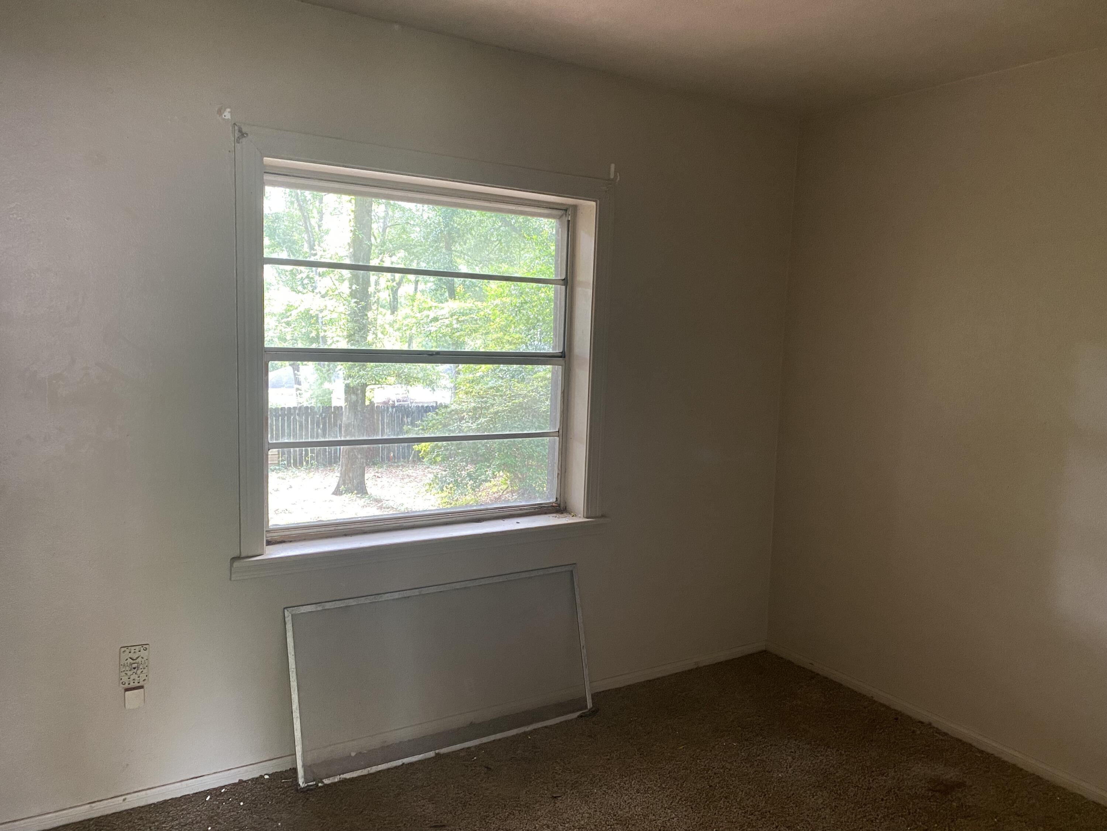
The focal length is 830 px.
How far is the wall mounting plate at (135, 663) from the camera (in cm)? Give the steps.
Endpoints: (134, 645), (134, 687)
Real span ≈ 12.4 cm
Apparent span = 687 - 645 = 42 px
Distance = focal length * real span / apparent span = 830 * 12.4 / 42 = 245.0 cm
